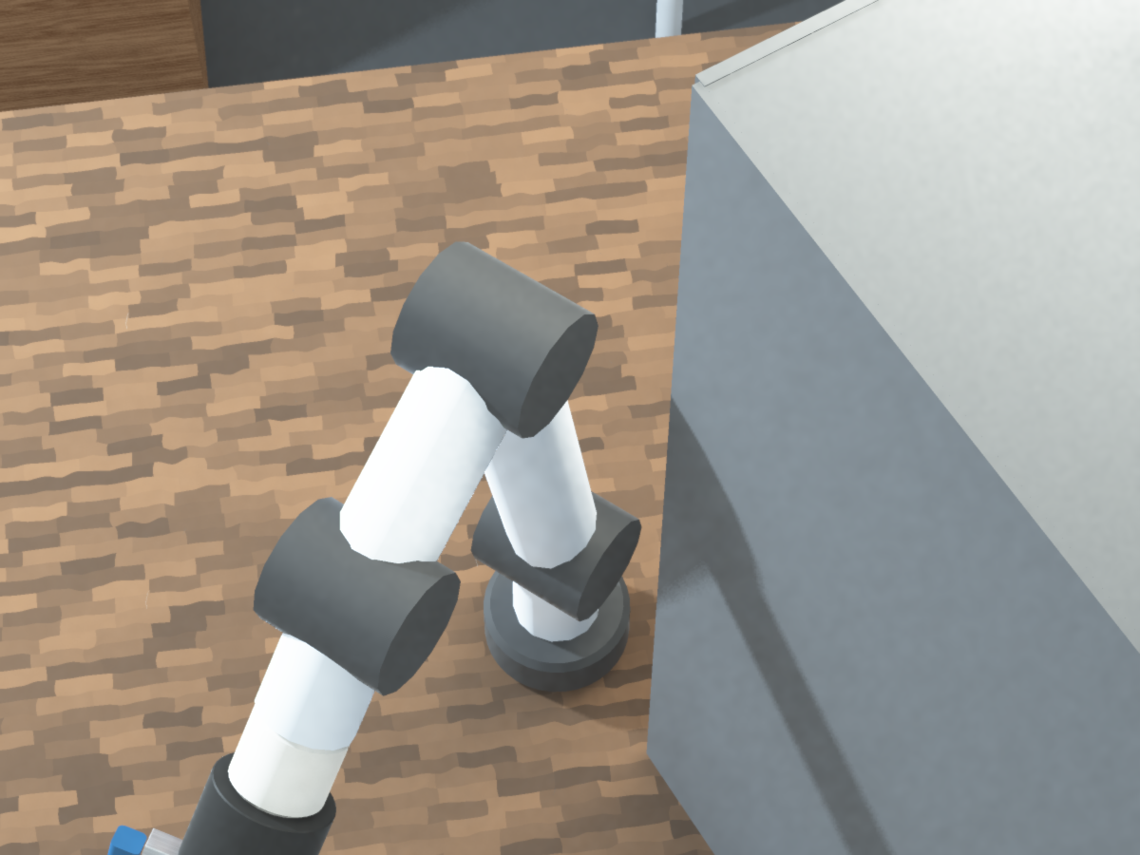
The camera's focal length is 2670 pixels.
[INFO] pixel [624, 636] observed depth (metres): 1.56
[INFO] pixel [761, 463] depth estimate (metres): 1.13
[INFO] camera depth of pixel [880, 411] (metres): 0.98
[INFO] pixel [880, 411]–pixel [485, 86] distance (metres): 0.85
[INFO] pixel [663, 763] depth estimate (metres): 1.52
[INFO] which nearer pixel [272, 792] or pixel [800, 379]: pixel [800, 379]
[INFO] est. distance pixel [800, 379] to pixel [761, 463] (metres): 0.09
[INFO] range to pixel [485, 86] (metres): 1.78
